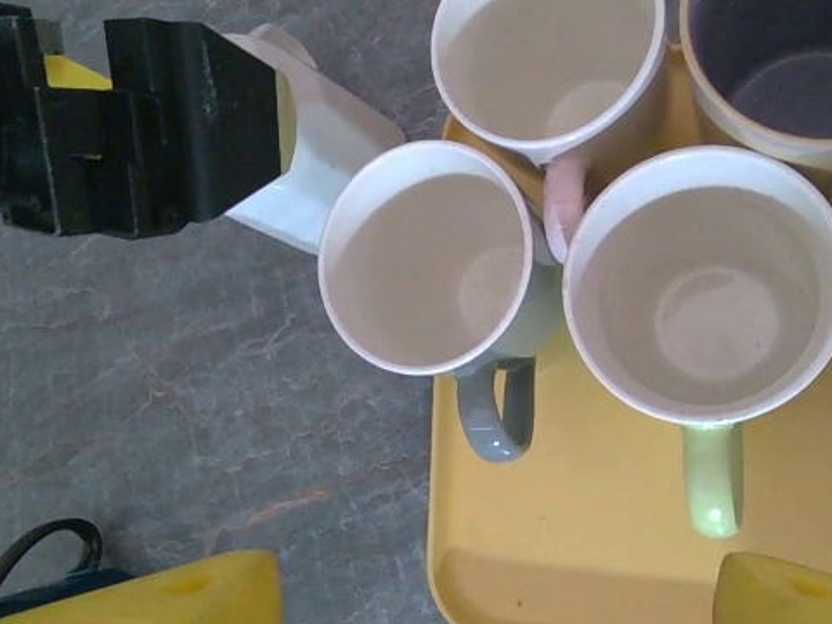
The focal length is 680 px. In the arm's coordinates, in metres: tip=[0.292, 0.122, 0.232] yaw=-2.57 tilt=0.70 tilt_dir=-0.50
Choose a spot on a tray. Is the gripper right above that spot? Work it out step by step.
Tray: at (565, 550)
Where the gripper would land: (686, 481)
Gap right in the image ≈ -0.054 m
Gap up in the image ≈ -0.032 m
Image right, in the arm's axes = (cos(yaw), sin(yaw)) = (cos(-2.57), sin(-2.57)) = (-0.841, -0.541)
Image up, in the arm's axes = (-sin(yaw), cos(yaw)) = (0.541, -0.841)
Move = gap right * image right + gap up * image up = -0.054 * (-0.841, -0.541) + (-0.032) * (0.541, -0.841) = (0.028, 0.056) m
Target = tip + move = (0.292, 0.122) + (0.028, 0.056) = (0.320, 0.178) m
Length of the move = sqrt(0.028^2 + 0.056^2) = 0.063 m
Lined up (within 0.02 m)? 0.063 >= 0.02, so no
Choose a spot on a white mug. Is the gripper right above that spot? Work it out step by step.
White mug: at (439, 274)
Where the gripper would land: (686, 481)
Gap right in the image ≈ -0.096 m
Gap up in the image ≈ 0.089 m
Image right, in the arm's axes = (cos(yaw), sin(yaw)) = (cos(-2.57), sin(-2.57)) = (-0.841, -0.541)
Image up, in the arm's axes = (-sin(yaw), cos(yaw)) = (0.541, -0.841)
Move = gap right * image right + gap up * image up = -0.096 * (-0.841, -0.541) + 0.089 * (0.541, -0.841) = (0.129, -0.023) m
Target = tip + move = (0.292, 0.122) + (0.129, -0.023) = (0.421, 0.099) m
Length of the move = sqrt(0.129^2 + (-0.023)^2) = 0.131 m
Lined up (within 0.02 m)? 0.131 >= 0.02, so no
